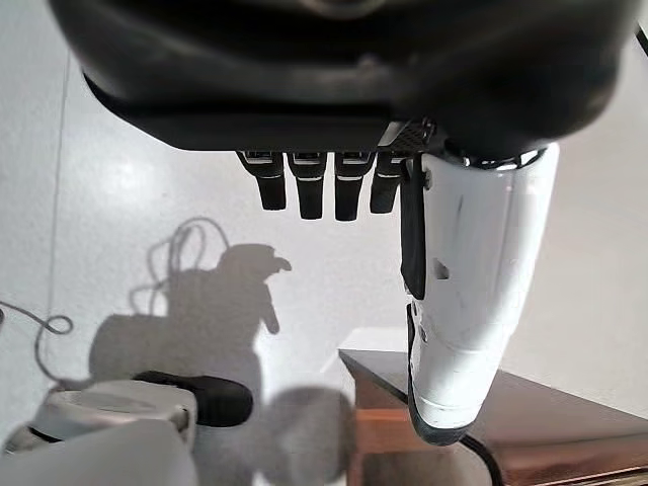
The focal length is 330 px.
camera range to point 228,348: 20.7 inches.
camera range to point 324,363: 22.1 inches.
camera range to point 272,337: 21.6 inches.
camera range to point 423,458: 22.3 inches.
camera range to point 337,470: 20.6 inches.
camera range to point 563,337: 28.5 inches.
